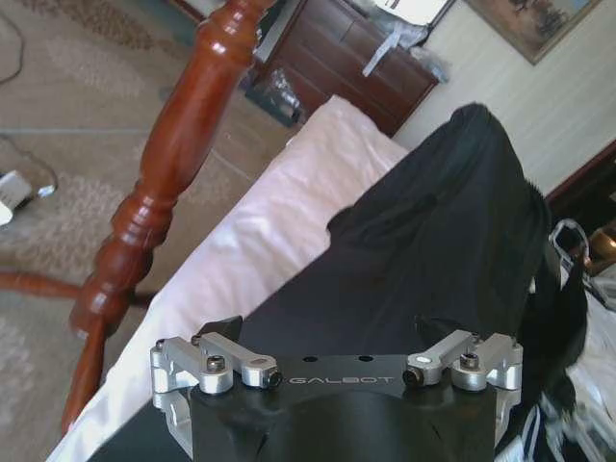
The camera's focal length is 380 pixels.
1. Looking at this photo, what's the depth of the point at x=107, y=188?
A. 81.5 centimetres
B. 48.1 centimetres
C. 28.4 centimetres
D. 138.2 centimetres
D. 138.2 centimetres
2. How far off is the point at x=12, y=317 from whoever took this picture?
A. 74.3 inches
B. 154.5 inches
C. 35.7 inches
C. 35.7 inches
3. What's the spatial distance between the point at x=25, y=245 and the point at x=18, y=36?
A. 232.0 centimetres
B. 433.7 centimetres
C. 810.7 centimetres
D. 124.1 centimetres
D. 124.1 centimetres
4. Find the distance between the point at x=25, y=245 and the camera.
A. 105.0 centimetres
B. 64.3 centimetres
A. 105.0 centimetres
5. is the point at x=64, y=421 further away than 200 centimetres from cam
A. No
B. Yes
A. No
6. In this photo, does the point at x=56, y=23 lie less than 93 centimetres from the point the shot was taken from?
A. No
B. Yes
A. No
